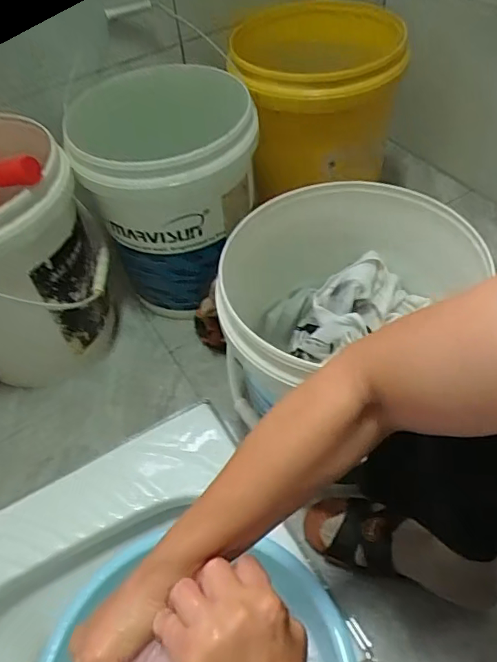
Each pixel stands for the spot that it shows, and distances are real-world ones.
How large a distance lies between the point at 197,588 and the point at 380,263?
1.517ft

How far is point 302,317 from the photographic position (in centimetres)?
71.6

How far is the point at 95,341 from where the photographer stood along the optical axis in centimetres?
86.1

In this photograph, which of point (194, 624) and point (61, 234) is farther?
point (61, 234)

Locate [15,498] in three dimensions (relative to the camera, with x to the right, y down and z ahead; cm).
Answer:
(-34.8, 25.0, 74.6)

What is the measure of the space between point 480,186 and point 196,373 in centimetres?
86.0

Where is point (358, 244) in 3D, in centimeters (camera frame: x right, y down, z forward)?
(15.0, -11.8, 68.0)

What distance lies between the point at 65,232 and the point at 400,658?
0.69 meters

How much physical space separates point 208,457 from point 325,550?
0.22 metres

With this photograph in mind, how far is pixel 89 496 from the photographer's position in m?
0.75

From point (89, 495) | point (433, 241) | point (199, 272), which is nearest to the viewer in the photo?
point (433, 241)

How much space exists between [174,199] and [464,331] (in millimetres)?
524

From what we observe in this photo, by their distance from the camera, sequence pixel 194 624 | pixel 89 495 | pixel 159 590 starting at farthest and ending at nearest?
1. pixel 89 495
2. pixel 159 590
3. pixel 194 624

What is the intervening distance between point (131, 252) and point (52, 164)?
0.19 meters

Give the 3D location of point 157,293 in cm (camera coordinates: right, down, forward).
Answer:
(-15.9, -6.6, 87.8)

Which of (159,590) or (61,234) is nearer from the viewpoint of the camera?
(159,590)

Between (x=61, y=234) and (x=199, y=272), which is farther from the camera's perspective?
(x=199, y=272)

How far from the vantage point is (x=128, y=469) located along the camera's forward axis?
0.77 metres

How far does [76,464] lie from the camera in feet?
2.54

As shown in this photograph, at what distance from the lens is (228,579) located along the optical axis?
0.33m

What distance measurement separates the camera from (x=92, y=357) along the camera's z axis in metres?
0.86

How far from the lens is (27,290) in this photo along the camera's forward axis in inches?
27.66

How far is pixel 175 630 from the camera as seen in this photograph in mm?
311
